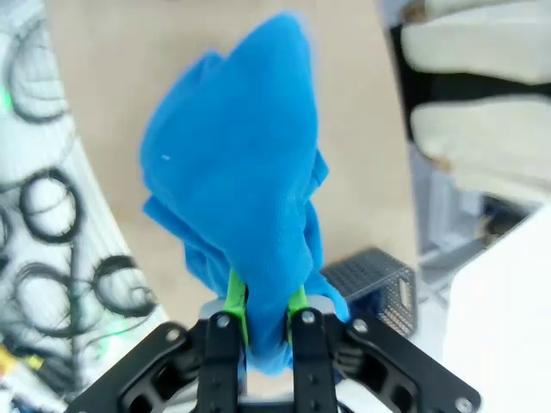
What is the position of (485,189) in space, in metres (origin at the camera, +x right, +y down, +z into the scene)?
(0.492, -0.048, 0.630)

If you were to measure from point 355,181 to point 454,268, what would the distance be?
5.285 feet

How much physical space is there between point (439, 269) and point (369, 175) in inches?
63.57

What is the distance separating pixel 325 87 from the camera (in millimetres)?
534

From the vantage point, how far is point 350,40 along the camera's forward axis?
1.701 ft

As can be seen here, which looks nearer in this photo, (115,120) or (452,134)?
(115,120)

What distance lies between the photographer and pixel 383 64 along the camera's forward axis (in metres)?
0.546

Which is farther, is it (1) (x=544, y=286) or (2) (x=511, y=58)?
(1) (x=544, y=286)

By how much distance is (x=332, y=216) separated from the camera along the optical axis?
24.06 inches

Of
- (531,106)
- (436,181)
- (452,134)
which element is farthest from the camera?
(436,181)

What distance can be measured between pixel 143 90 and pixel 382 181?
19.18 inches

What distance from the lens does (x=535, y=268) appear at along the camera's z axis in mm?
888

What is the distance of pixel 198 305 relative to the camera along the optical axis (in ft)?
1.944

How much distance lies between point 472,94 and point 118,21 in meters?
0.683

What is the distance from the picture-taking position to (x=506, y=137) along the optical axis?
0.491 meters

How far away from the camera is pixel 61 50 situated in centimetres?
39.8

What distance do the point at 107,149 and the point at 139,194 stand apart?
0.322 feet

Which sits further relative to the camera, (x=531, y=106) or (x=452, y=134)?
(x=452, y=134)

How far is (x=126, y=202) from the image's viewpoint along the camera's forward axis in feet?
1.658

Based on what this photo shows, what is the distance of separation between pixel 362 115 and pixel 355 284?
0.328 metres

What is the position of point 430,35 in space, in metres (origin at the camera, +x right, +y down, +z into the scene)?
(0.340, -0.390, 0.566)

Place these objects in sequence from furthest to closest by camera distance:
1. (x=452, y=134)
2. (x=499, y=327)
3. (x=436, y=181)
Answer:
(x=436, y=181) > (x=499, y=327) > (x=452, y=134)

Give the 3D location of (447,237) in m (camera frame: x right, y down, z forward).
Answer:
(1.035, 0.168, 1.728)
